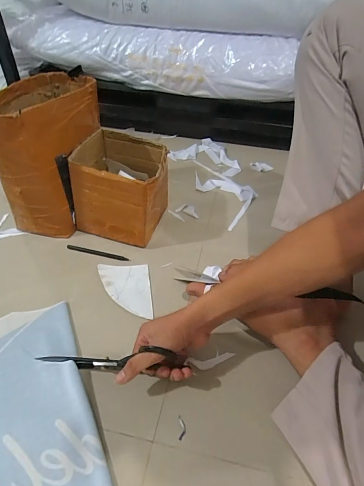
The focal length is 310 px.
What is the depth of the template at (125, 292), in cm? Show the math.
Endpoints: (100, 280), (150, 281)
True size ≈ 9.1 cm
Size in the image = sqrt((150 - 100)^2 + (281 - 280)^2) = 50 px
Distance from the camera = focal length * true size / size in the image = 310 * 9.1 / 50 = 56.4 cm
